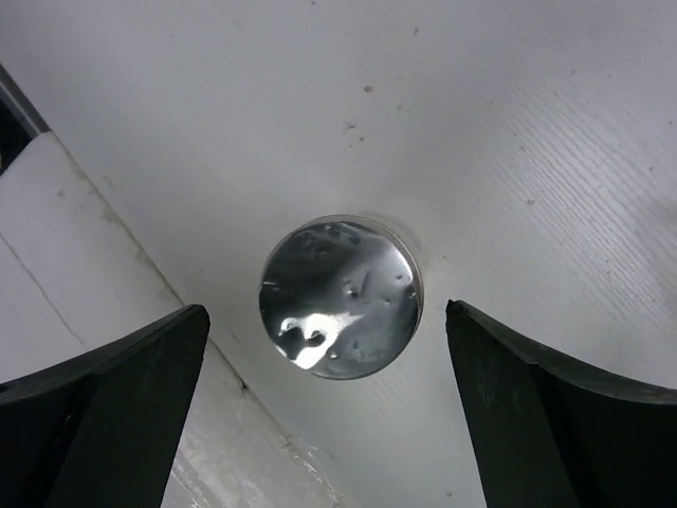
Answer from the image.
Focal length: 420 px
Question: between the surface at (449, 405) and the surface at (643, 183) which is further from camera
Reply in plain English.
Answer: Checking the surface at (449, 405) against the surface at (643, 183), the farther from the camera turns out to be the surface at (449, 405).

Question: the depth at the surface at (457, 176)? Roughly is fine. Reply in plain English.
Answer: The surface at (457, 176) appears at a camera distance of 0.27 m.

Question: distance from camera to the surface at (62, 212)? Roughly is fine. Reply in plain English.
Answer: The estimated depth of the surface at (62, 212) from the camera is 0.33 m.

Question: Could you tell me how far apart the surface at (643, 183) and the surface at (457, 176) really are? Roughly is fine. Reply in plain English.
Answer: As the crow flies, the surface at (643, 183) to the surface at (457, 176) is 0.11 m.

Question: which is deeper the surface at (540, 20) or the surface at (223, 87)
Reply in plain English.
Answer: Looking at the surface at (540, 20) and the surface at (223, 87), the one further back is the surface at (223, 87).

Question: Tell me the distance from the camera to the surface at (35, 250). Roughly is fine. Reply in plain English.
Answer: From the viewpoint of this photo, the surface at (35, 250) is 0.34 m away.

Question: Could you tell me how far apart the surface at (449, 405) and the surface at (540, 20) really are? Roughly is fine. Reply in plain English.
Answer: The surface at (449, 405) and the surface at (540, 20) are 0.25 m apart.

